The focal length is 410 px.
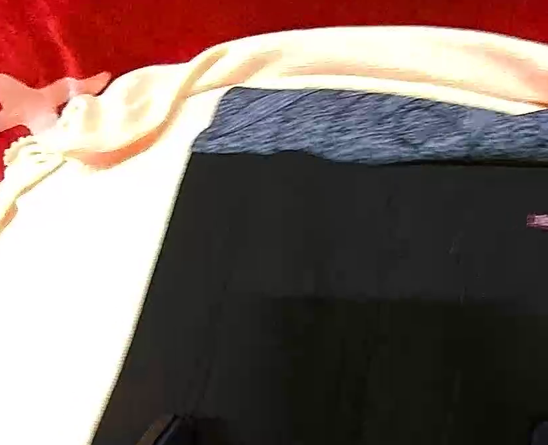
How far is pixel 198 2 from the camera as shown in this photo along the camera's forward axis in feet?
0.664

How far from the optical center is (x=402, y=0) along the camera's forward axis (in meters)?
0.180

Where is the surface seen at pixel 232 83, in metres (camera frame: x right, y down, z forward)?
(-0.028, -0.085, 0.243)

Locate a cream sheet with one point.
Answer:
(43, 324)

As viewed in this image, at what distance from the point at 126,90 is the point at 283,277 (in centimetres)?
18.0

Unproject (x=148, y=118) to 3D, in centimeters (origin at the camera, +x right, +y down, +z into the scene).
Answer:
(-8.5, -7.0, 26.1)

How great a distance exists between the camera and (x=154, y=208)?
0.762ft

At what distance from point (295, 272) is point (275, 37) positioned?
0.134 m

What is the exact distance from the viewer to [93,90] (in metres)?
0.266

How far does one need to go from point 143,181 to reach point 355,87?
136 millimetres

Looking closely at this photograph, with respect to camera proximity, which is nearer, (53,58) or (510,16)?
(510,16)

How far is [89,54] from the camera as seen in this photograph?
238 millimetres

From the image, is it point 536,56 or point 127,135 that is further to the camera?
point 127,135

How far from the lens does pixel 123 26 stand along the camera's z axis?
0.219 m

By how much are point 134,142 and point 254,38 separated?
3.97 inches

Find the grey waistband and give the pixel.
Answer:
(491, 131)

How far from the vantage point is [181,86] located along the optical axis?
0.248 metres

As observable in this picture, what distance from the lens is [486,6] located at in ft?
0.549
